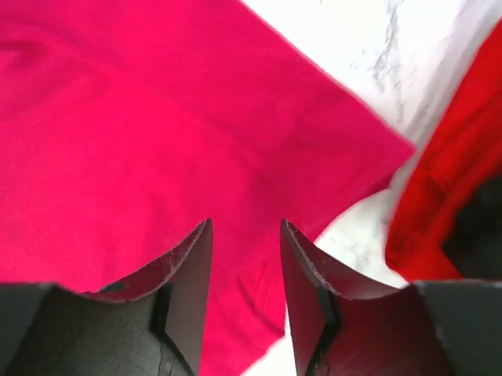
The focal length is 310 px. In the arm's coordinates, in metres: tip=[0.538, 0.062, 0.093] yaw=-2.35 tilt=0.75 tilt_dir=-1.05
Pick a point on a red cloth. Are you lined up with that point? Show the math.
Red cloth: at (155, 117)
Where the gripper would land if lowered vertically: (223, 205)
Offset right in the picture ≈ -0.042 m
Offset up in the picture ≈ 0.058 m
Picture right, in the arm's axes = (cos(yaw), sin(yaw)) = (cos(-2.35), sin(-2.35)) = (-0.703, -0.711)
Picture up, in the arm's axes = (-sin(yaw), cos(yaw)) = (0.711, -0.703)
Move = offset right × picture right + offset up × picture up = -0.042 × (-0.703, -0.711) + 0.058 × (0.711, -0.703) = (0.071, -0.011) m
New position = tip + move = (0.538, 0.062) + (0.071, -0.011) = (0.609, 0.051) m
Length of the move = √(0.071² + (-0.011)²) = 0.072 m
Lined up (within 0.02 m)? 0.072 ≥ 0.02, so no
